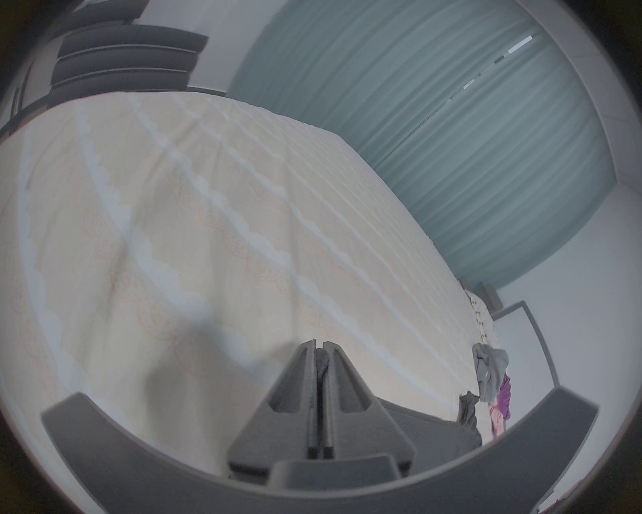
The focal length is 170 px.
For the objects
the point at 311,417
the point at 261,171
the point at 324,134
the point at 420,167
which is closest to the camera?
the point at 311,417

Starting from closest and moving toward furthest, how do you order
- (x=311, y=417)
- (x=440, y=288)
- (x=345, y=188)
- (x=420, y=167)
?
(x=311, y=417)
(x=345, y=188)
(x=440, y=288)
(x=420, y=167)

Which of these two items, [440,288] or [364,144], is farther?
[364,144]

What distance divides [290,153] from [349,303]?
290mm

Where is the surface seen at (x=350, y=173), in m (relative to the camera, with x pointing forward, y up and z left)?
(0.510, 0.264, -0.097)

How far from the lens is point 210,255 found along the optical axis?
0.110 meters

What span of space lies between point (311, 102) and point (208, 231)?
5.214ft

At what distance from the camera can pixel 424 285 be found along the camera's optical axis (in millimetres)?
395

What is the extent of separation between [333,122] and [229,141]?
1.334 meters

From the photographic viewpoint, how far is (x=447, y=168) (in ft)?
3.337

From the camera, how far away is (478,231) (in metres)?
1.131

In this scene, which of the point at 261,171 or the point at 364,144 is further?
the point at 364,144

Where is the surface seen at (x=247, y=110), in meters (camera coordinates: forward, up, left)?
(0.304, 0.336, 0.166)

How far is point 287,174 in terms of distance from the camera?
24.1 cm

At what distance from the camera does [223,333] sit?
0.090 meters

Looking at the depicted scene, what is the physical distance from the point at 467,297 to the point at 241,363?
1632 millimetres

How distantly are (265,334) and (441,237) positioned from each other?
1608 millimetres

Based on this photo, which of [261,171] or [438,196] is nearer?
[261,171]

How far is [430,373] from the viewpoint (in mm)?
212

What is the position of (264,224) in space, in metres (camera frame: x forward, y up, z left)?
(0.159, 0.031, 0.053)

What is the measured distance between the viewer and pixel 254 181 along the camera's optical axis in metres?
0.184

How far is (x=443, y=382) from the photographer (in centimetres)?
22.3

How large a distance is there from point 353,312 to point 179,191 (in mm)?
198
